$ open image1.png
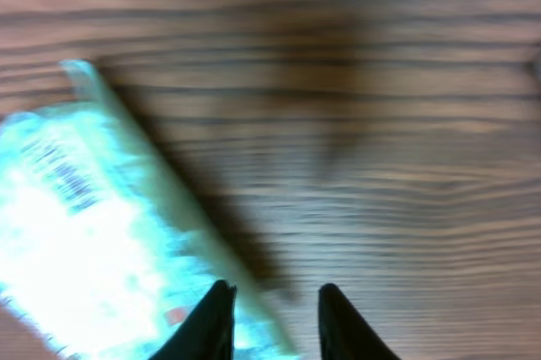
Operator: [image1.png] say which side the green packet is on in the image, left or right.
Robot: left
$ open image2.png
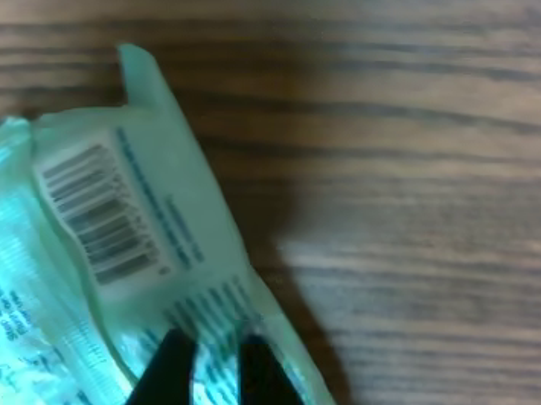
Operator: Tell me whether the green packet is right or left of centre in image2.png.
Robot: left
